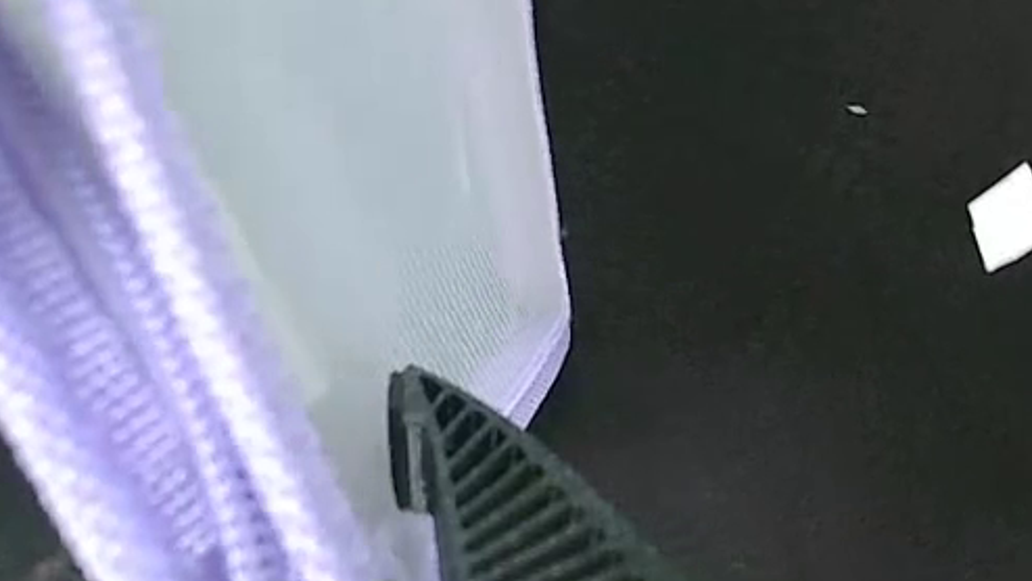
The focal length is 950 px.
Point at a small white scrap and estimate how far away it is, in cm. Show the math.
Location: (1014, 216)
Edge pixels: (988, 187), (1031, 254)
Size in the image = √((1031 - 988)² + (254 - 187)²) = 80 px
Actual size ≈ 2.3 cm
Depth = focal length · actual size / size in the image = 950 · 2.3 / 80 = 27.3 cm
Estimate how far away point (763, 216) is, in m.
0.263
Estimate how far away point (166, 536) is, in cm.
9.5
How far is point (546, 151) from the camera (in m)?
0.252
